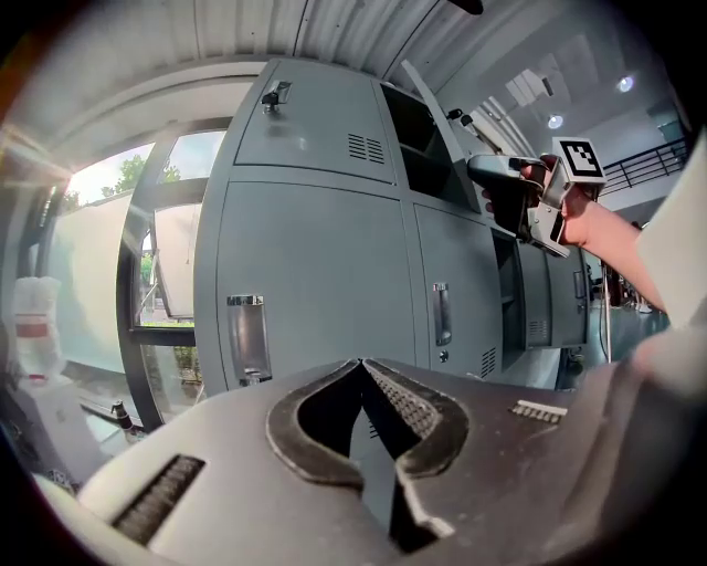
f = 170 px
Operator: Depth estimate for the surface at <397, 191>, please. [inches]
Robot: Depth: 10.5 inches.
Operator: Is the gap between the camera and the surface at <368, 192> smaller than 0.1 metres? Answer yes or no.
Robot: No
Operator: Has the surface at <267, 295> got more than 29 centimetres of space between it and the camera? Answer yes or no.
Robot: No
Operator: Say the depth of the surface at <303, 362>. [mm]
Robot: Roughly 185 millimetres.
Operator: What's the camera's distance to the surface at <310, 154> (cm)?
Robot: It's 21.8 centimetres away.
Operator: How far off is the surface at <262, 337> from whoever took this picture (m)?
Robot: 0.172 metres, roughly.
